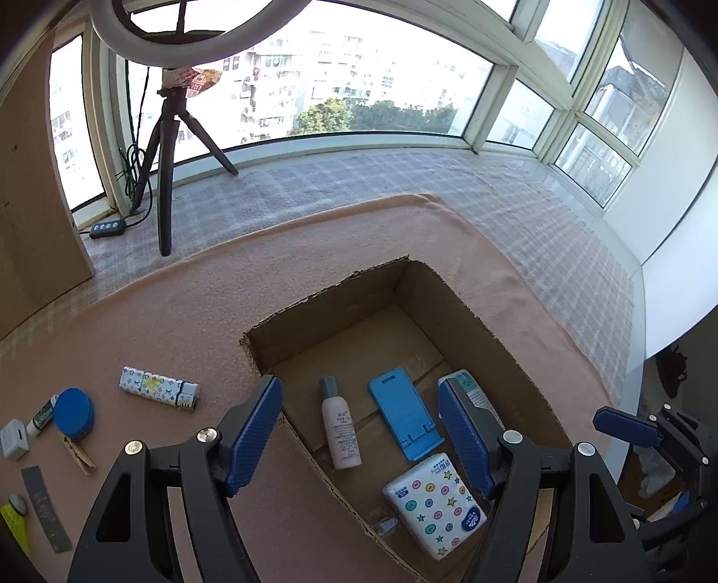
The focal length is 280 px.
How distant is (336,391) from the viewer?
0.205m

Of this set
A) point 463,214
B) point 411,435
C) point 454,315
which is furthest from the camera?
point 463,214

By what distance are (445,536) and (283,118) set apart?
61.2cm

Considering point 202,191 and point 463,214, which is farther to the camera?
point 463,214

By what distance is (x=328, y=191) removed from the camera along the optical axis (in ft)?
1.316

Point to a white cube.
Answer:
(14, 440)

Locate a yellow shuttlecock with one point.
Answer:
(14, 516)

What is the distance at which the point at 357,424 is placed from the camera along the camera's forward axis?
21.4 centimetres

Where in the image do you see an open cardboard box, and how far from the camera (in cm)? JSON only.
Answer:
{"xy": [323, 310], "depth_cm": 22.0}

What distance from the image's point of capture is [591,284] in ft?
1.552

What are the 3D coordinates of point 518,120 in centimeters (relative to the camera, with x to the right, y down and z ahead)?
(65.0, -76.6, 80.7)

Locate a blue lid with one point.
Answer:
[74,413]

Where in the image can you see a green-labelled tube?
[43,415]

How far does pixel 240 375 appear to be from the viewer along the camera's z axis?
0.218 meters

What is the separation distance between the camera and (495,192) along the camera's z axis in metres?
0.570

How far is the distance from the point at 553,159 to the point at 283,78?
141.4 cm

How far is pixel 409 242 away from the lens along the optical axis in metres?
0.363

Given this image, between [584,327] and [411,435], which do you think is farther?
[584,327]

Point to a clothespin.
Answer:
(79, 455)

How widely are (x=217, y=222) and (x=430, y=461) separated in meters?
0.356

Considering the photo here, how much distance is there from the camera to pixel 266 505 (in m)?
0.162

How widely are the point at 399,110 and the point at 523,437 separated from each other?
68.9cm

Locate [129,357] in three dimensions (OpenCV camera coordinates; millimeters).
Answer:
(-222, 48, 193)
